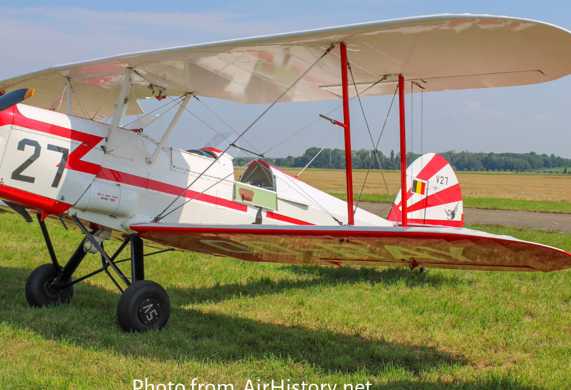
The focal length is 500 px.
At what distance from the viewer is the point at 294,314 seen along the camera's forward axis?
5.77 m

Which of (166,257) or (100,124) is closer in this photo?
(100,124)

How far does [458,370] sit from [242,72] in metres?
3.75

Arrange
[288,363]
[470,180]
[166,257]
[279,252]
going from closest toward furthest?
[288,363], [279,252], [166,257], [470,180]

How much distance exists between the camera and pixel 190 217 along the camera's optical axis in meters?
5.77

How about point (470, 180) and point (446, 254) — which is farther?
point (470, 180)

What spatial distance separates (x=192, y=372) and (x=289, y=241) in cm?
136

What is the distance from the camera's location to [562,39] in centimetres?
424

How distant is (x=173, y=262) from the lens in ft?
27.9

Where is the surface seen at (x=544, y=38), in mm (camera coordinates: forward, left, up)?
(4263, -2161, 1312)

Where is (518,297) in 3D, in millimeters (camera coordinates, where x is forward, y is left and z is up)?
(6743, -3020, -1322)

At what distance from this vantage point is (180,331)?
4.93 metres

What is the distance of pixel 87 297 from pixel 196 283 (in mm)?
1632

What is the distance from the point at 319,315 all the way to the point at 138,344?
2139 mm

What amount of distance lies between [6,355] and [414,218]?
611cm

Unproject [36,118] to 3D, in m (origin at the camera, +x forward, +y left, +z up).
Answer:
(4.67, 2.43, 0.75)

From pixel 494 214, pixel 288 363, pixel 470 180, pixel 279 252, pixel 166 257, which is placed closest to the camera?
pixel 288 363

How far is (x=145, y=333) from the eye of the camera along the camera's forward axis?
15.5ft

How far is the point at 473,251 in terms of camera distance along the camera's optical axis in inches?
164

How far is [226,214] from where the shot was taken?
606 centimetres

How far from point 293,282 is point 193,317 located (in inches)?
89.5

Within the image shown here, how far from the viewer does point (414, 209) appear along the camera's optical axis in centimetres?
825

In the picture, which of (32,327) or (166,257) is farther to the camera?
(166,257)
